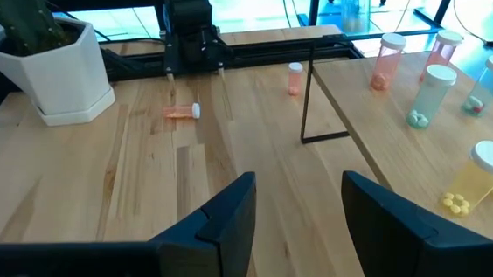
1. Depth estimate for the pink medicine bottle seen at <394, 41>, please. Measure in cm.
Depth: 30.5 cm.
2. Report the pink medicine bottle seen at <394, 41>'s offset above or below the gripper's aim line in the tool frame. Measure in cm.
Target offset 4.2 cm up.
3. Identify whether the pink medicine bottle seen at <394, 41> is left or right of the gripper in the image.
I'm going with right.
